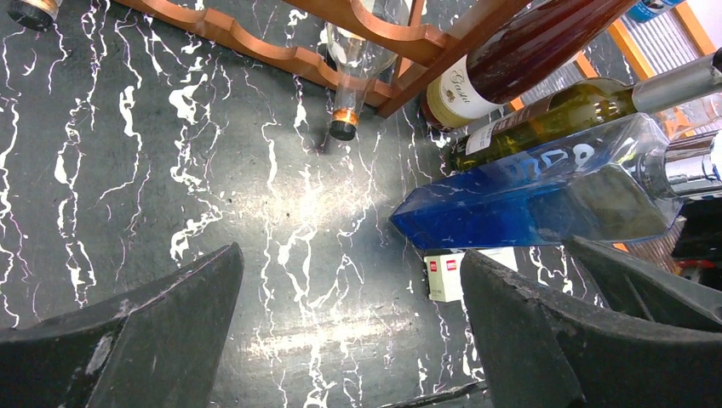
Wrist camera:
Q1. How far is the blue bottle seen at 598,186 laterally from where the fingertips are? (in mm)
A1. right 146 mm

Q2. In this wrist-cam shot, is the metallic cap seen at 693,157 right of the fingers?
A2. yep

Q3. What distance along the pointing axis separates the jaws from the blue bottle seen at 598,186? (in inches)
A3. 2.6 in

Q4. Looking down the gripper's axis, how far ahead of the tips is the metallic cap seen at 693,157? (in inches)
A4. 2.1 in

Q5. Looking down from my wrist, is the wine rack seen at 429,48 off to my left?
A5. nope

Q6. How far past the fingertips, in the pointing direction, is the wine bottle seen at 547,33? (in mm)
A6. 236 mm

